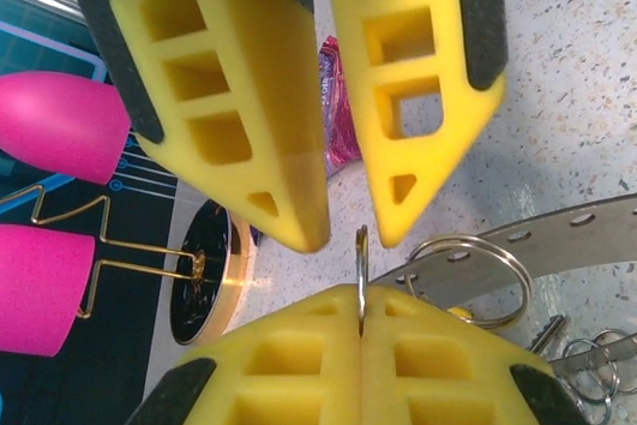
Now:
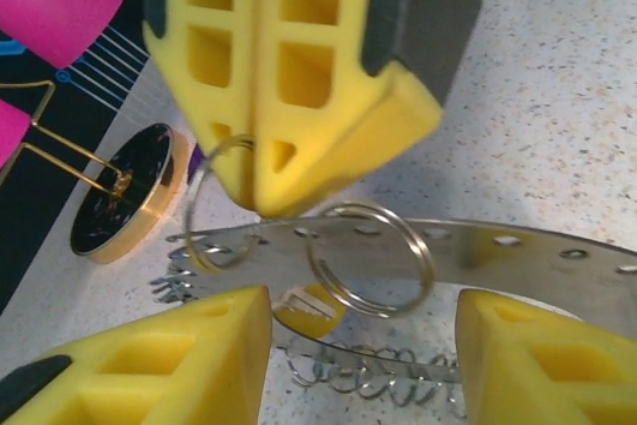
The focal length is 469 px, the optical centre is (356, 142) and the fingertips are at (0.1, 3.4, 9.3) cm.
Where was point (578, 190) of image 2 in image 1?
[634, 121]
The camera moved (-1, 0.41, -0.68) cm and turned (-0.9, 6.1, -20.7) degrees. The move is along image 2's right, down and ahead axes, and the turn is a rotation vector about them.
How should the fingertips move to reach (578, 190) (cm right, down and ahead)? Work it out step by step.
Match in image 1: (634, 121)
Lens distortion: small
With the camera's turn undone = (634, 121) rotated by (0.9, -6.1, 20.7) degrees = (563, 201)
Parallax in x = 563 - 578 = -15 px
Pixels from centre = 563 - 356 = 207 px
Depth = (focal length · move right - pixels from centre · move ahead) / parallax = (469 · (-1) - 207 · (-0.68)) / (-15) = (-469 - (-140.76)) / (-15) = -328.24 / (-15) = 21.9 cm
Right of the camera = (x - centre x) · depth / focal length = (578 - 356) · 21.9 / 469 = 10.4 cm
Down from the camera = (y - centre y) · depth / focal length = (190 - 142) · 21.9 / 469 = 2.2 cm
From the fingertips = (right, down, depth) - fingertips = (10.4, 2.2, 21.9) - (0.1, 3.4, 9.3) = (10.3, -1.2, 12.6) cm
Is that point where the fingertips would close? no
